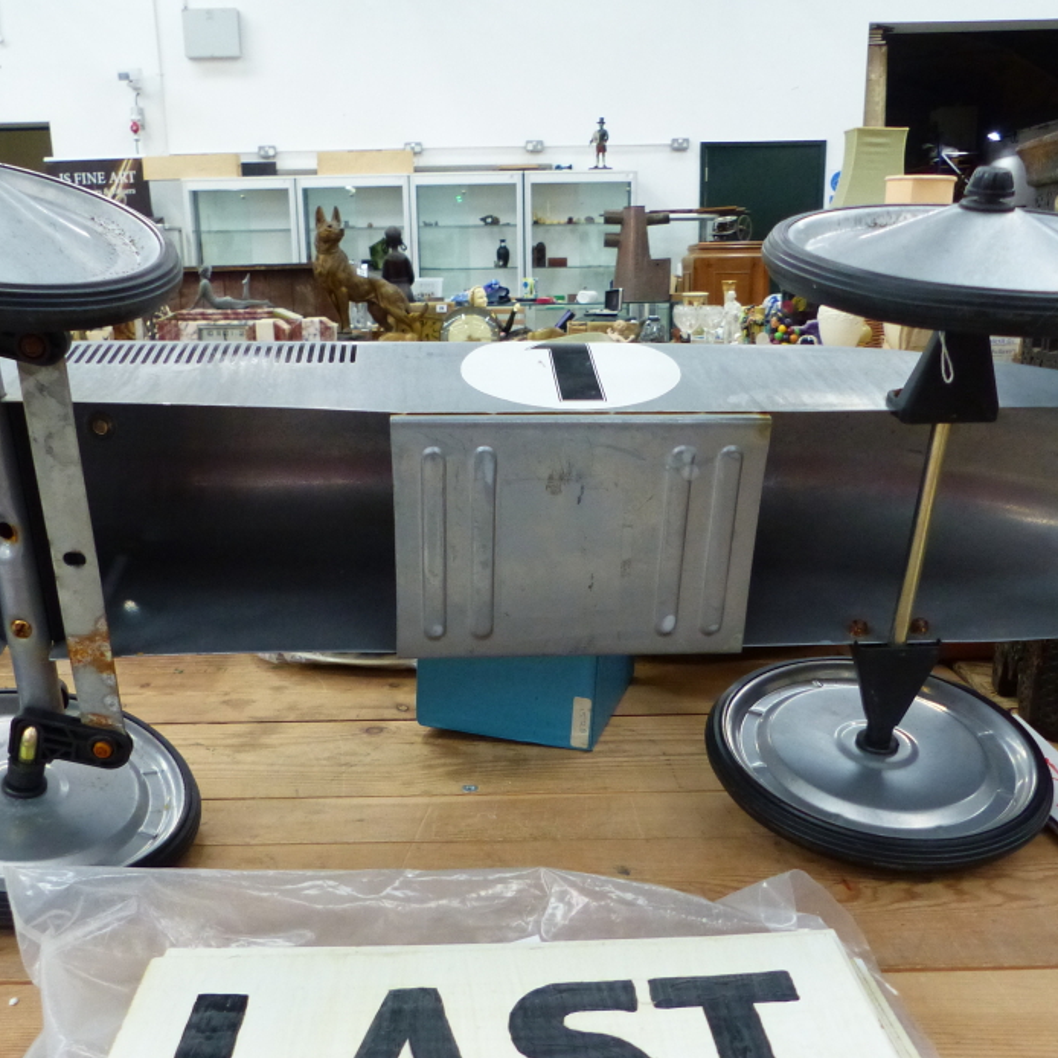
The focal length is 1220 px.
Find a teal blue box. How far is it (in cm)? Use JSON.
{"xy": [523, 697], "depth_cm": 90.7}
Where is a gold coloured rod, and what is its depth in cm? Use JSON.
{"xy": [920, 532], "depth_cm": 73.8}
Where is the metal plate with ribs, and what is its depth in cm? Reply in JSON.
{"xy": [577, 534], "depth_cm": 70.8}
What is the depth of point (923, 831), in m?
0.761
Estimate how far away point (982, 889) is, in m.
0.751
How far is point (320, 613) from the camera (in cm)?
77.7
